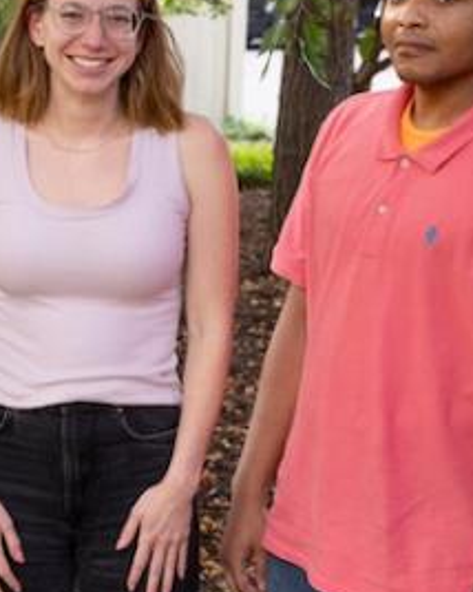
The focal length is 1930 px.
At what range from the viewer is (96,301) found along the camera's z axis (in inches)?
126

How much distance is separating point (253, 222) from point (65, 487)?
900 centimetres

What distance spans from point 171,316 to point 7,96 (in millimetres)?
474

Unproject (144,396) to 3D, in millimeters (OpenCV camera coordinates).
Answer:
(-154, 169, 3238)

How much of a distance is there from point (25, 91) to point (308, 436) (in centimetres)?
76

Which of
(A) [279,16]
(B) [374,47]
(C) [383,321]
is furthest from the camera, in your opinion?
(B) [374,47]

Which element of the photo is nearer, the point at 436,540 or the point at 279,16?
the point at 436,540

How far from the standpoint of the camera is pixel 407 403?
310 cm

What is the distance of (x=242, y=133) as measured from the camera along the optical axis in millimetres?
21940

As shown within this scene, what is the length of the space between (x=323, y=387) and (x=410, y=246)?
0.31 m

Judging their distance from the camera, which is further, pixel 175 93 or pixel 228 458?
pixel 228 458

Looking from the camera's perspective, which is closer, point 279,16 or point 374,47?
point 279,16

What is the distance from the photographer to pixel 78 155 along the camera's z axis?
3.26m

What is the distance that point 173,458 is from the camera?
10.6 ft

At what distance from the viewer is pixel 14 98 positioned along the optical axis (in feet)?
10.9

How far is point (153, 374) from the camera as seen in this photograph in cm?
325

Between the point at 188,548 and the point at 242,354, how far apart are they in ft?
18.8

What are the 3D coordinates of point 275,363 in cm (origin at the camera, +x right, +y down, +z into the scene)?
(7, 12, 340)

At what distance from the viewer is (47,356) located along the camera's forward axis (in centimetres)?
321

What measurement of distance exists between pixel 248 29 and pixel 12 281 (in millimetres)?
24984

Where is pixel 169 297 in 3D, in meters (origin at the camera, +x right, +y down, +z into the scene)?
(-0.11, 0.00, 3.26)

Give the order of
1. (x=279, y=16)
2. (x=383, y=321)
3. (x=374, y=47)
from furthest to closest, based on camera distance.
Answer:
(x=374, y=47) → (x=279, y=16) → (x=383, y=321)

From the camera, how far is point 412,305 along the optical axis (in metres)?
3.04
